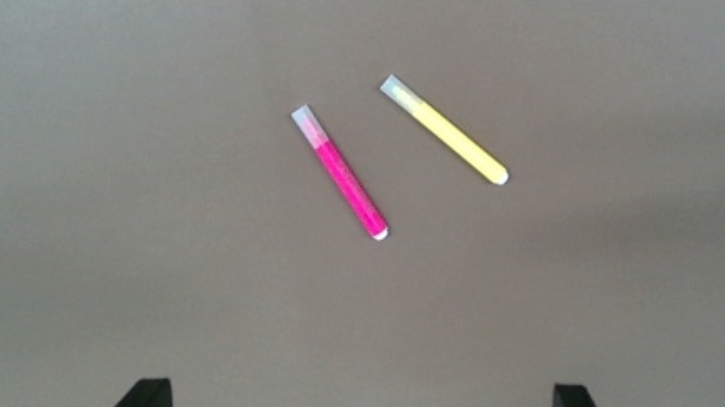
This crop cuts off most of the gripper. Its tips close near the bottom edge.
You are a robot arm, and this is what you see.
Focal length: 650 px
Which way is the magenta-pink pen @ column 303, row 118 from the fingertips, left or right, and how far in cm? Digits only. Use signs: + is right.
-7.5
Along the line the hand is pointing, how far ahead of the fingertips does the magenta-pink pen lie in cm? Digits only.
38.6
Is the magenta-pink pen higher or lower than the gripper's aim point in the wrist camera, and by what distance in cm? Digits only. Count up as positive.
+5.2
